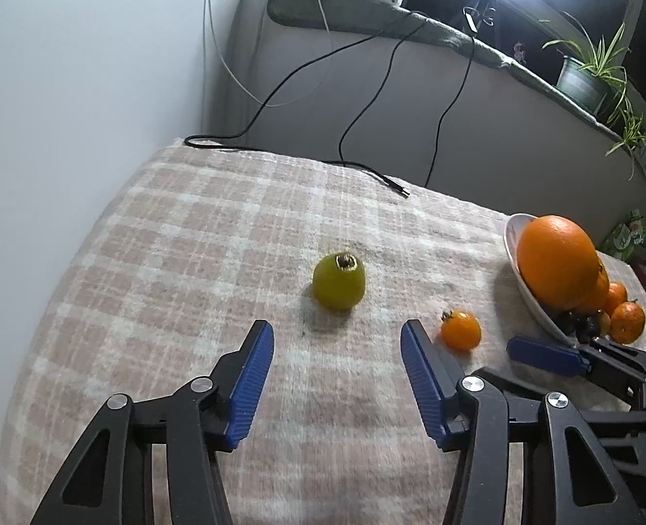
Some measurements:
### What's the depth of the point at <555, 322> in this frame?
0.199 metres

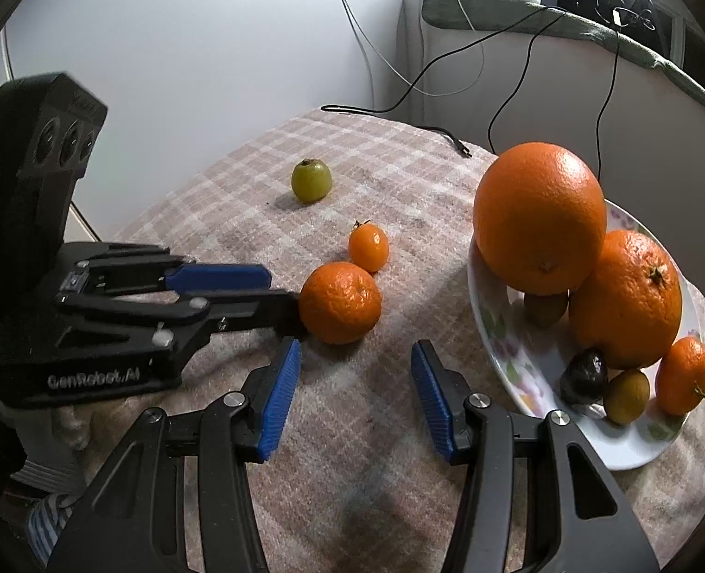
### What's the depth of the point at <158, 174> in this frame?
0.271 metres

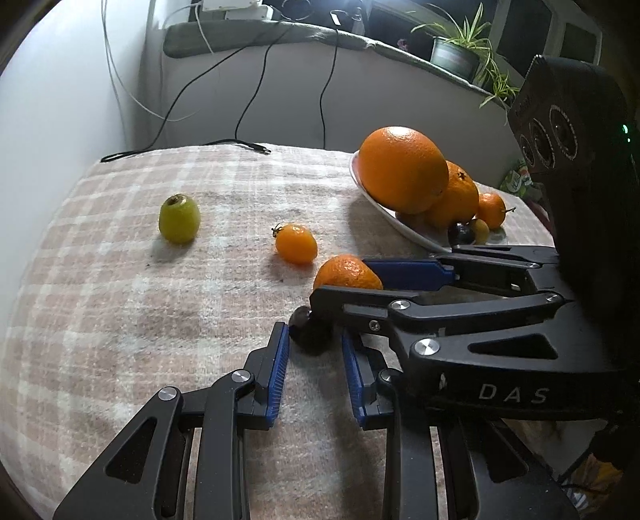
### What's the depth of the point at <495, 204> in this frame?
0.191 metres

